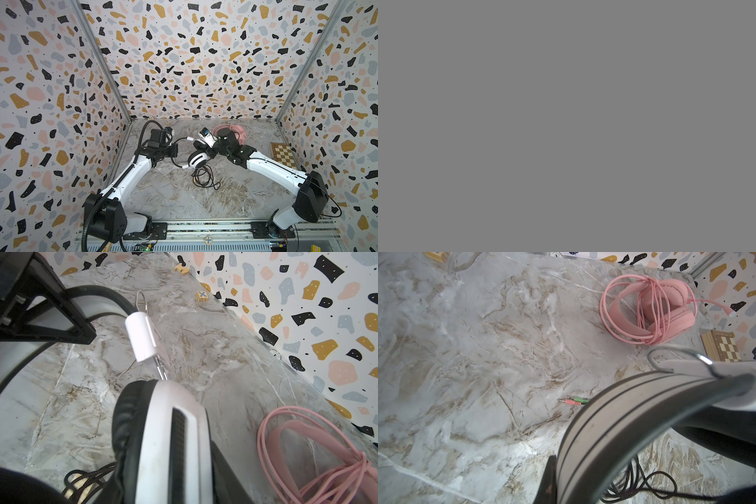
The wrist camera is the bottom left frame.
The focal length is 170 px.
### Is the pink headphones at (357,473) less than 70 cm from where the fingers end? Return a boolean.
true

